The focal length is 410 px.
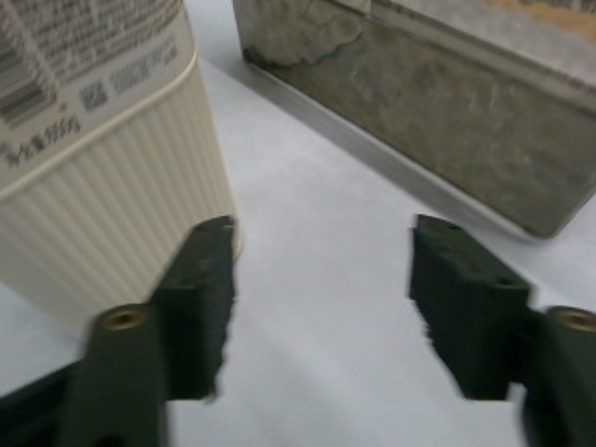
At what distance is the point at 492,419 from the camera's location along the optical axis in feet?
0.56

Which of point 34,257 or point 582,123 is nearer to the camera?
point 34,257

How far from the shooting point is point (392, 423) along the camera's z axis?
171 millimetres

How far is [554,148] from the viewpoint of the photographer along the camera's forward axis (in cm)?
17.4

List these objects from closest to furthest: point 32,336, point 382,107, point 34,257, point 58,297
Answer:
point 34,257 → point 58,297 → point 32,336 → point 382,107

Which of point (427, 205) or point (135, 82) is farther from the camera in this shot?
point (427, 205)

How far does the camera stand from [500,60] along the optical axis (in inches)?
6.70

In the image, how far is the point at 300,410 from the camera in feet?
0.57

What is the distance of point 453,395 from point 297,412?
0.07 meters

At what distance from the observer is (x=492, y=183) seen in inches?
8.26

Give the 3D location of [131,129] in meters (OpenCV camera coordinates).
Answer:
(-0.050, -0.029, 0.121)

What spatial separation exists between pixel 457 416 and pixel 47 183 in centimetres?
17.6

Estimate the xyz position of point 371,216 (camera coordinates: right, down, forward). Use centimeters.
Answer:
(4.2, -0.4, 23.1)

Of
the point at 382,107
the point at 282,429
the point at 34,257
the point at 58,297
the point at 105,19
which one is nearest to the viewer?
the point at 105,19

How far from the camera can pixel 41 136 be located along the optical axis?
3.99 inches

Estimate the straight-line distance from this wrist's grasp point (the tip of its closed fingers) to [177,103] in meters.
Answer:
0.07

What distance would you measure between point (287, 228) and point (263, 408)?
95 mm

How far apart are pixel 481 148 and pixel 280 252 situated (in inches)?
4.52

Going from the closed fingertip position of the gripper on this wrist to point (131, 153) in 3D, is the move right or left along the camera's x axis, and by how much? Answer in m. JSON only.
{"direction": "left", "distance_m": 0.058}

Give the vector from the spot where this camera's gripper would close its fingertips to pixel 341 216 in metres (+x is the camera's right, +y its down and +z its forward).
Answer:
(0.019, -0.010, 0.119)

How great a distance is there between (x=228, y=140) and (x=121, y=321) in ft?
0.71

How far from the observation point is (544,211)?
0.20 meters

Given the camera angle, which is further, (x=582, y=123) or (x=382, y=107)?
(x=382, y=107)

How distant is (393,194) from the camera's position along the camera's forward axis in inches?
9.40

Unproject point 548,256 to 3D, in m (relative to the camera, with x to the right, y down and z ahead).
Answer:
(0.130, 0.017, 0.212)

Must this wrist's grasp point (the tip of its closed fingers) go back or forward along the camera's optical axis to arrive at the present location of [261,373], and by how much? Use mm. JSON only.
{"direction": "forward", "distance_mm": 72}

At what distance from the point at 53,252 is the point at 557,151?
0.20 m
